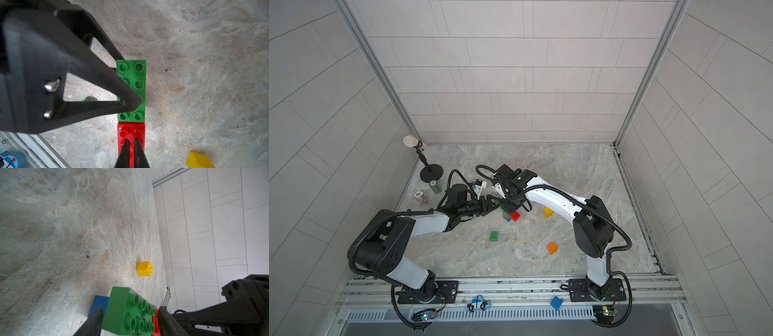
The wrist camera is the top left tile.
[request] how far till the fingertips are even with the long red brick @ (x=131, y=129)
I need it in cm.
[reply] About 1.3 cm, forward only.
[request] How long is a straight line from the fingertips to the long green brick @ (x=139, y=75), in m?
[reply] Looks like 0.064 m.
